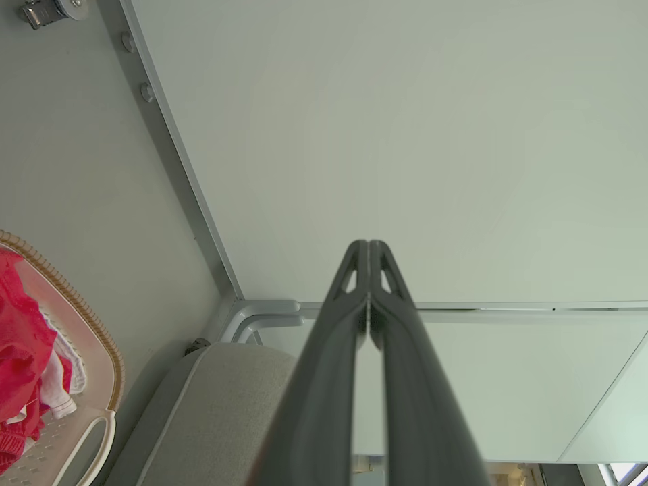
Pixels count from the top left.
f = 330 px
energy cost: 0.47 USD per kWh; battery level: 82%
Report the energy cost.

0.47 USD per kWh

Say which is more distant from the camera: the surface at (297,148) or the surface at (538,44). Use a full sentence.

Of the surface at (297,148) and the surface at (538,44), the one farther from the camera is the surface at (297,148).

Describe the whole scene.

A grey two-fingered gripper points into the view in front of large, plain pale panels with a metal edge. At the lower left is a pale pink basket with a tan rim holding red and white fabric, and beside it is a grey padded surface that looks like a seat. A small strip of a brighter, cluttered area shows at the bottom right.

is the surface at (620,173) more distant from the lens than the surface at (154,390)
True or false?

False.

For this image, determine the depth of the surface at (549,56). Use a full sentence.

From where the picture was taken, the surface at (549,56) is about 47 centimetres away.

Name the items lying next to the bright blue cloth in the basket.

The bright cloth in the basket is red or pinkish-red, not blue, and there is some white fabric with it.

I want to know how far the basket at pixel (95,338) is from the camera. Use a full sentence.

In this image, the depth of the basket at pixel (95,338) is roughly 44 centimetres.

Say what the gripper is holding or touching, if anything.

nothing, its jaws are empty

